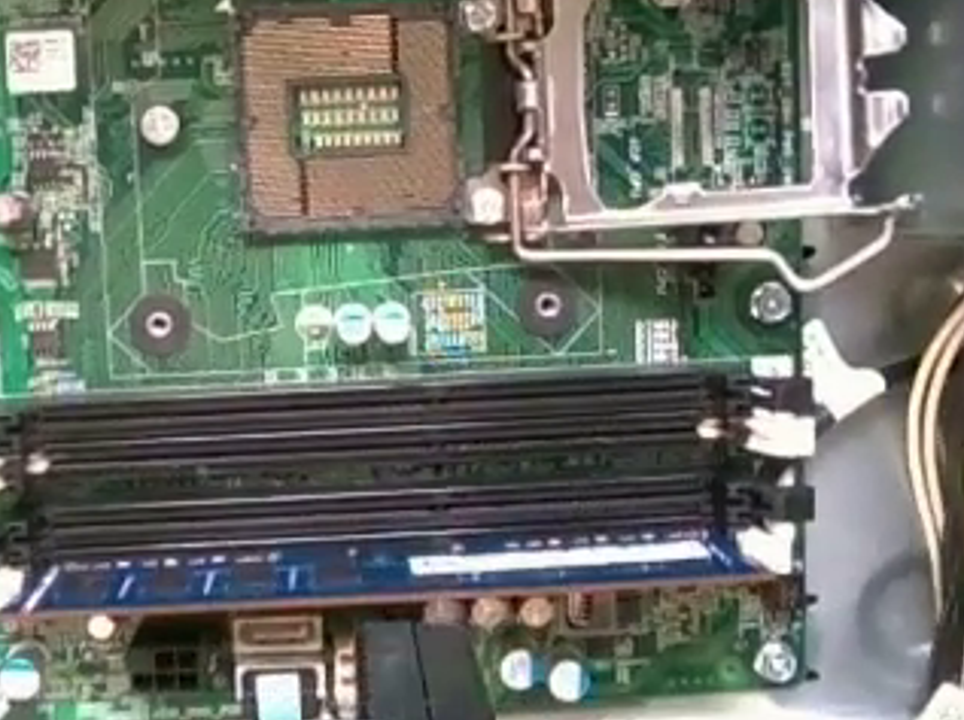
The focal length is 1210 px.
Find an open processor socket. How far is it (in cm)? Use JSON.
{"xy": [342, 116], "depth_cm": 22.7}
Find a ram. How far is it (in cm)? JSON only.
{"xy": [372, 569], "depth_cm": 21.8}
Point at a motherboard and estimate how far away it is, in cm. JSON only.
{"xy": [147, 214], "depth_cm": 23.0}
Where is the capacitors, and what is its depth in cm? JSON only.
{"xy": [524, 672], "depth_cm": 23.0}
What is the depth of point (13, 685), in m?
0.236
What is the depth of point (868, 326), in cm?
24.2
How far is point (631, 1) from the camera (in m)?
0.226
